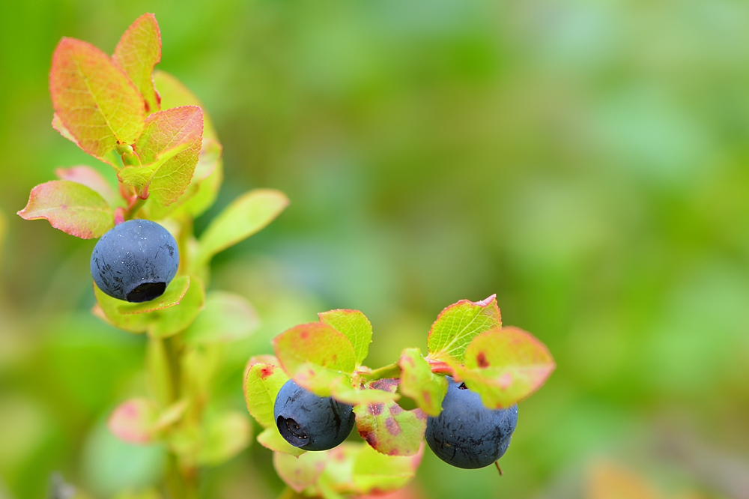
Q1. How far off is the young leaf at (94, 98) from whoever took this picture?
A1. 11.3 cm.

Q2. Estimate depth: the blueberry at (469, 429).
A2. 11.3 cm.

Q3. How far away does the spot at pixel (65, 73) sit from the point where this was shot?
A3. 11.1 cm.

